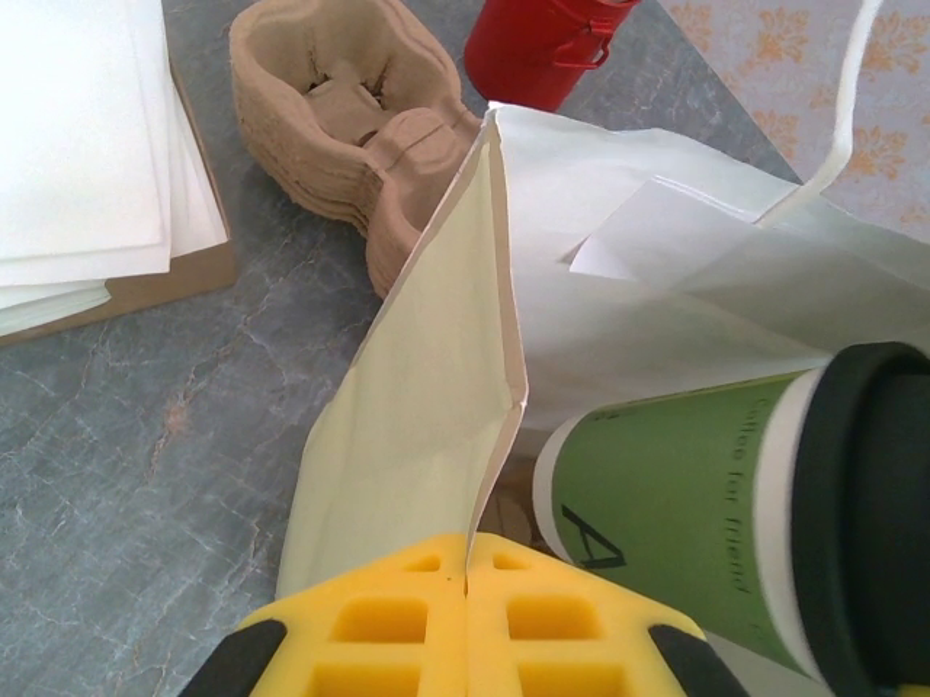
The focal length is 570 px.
In this photo, the way the red container at x=531, y=50 must go, left or right, to reach the black lid is right.
Sliding the black lid over to the red container at x=531, y=50 would move it in the image in this vertical direction: up.
Judged by distance to the camera, the black lid versus the red container at x=531, y=50 is closer.
